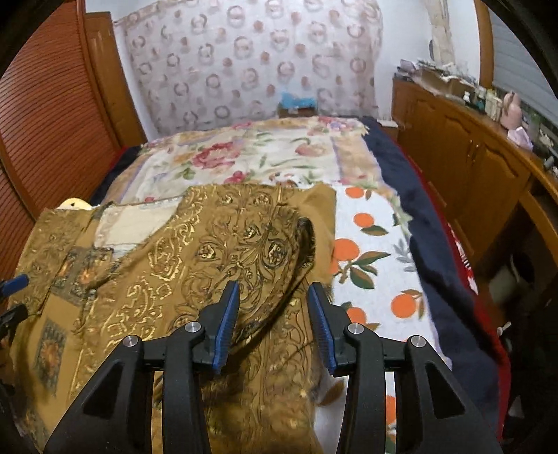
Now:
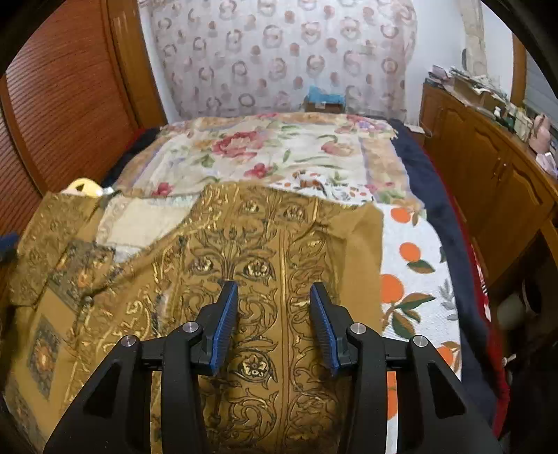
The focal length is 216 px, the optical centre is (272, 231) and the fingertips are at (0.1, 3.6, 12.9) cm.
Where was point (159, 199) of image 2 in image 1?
[149, 203]
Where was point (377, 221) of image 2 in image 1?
[327, 195]
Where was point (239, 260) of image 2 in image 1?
[220, 244]
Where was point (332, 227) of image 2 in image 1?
[290, 205]
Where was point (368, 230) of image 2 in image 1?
[318, 201]
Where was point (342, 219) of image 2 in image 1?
[296, 197]
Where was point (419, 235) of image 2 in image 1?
[371, 206]
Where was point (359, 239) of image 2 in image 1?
[310, 209]
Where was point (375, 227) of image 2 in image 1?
[324, 198]
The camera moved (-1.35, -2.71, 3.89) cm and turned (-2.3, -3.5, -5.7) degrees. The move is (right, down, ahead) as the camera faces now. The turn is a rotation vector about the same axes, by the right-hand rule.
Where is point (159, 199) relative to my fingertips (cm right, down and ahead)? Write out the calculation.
Same point in image 1: (149, 203)
Lens distortion: too large to triangulate
Depth ≈ 24.3 cm
Right of the camera ≈ -14.2 cm
Down from the camera ≈ -4.1 cm
From the fingertips = (right, down, depth) - fingertips = (-14.2, -4.1, 24.3) - (0.1, 3.6, 12.9) = (-14.3, -7.7, 11.4) cm
If I closed now, would that point be between the fingertips? no
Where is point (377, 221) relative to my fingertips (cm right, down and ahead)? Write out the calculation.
Same point in image 1: (327, 195)
Lens distortion: too large to triangulate
Depth ≈ 15.3 cm
Right of the camera ≈ 8.2 cm
Down from the camera ≈ -0.8 cm
From the fingertips = (right, down, depth) - fingertips = (8.2, -0.8, 15.3) - (0.1, 3.6, 12.9) = (8.1, -4.4, 2.4) cm
If I closed now, would that point be between the fingertips? no
